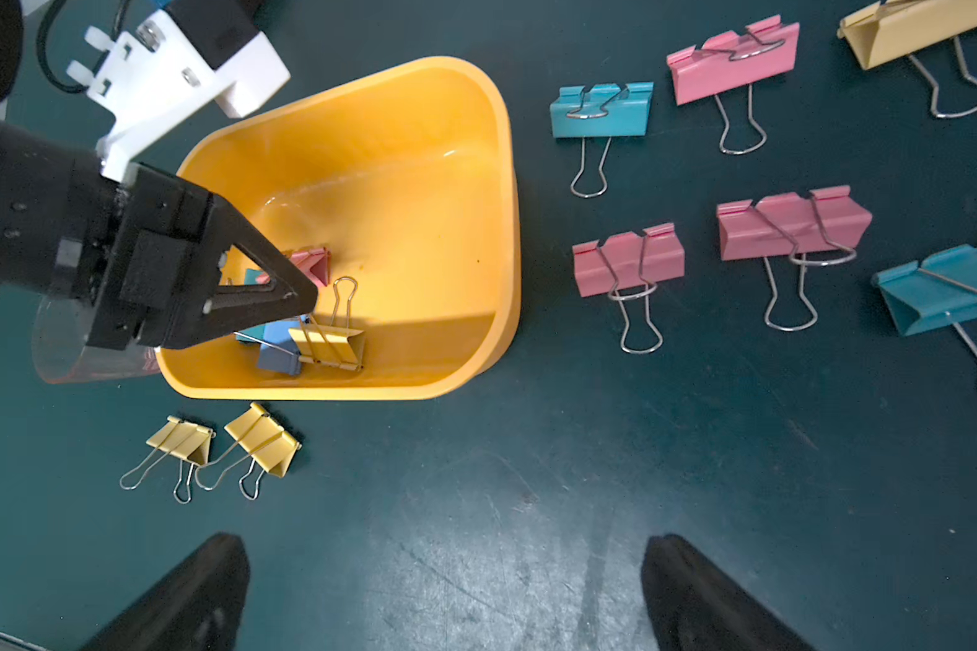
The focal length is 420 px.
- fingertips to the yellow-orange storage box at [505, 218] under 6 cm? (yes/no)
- No.
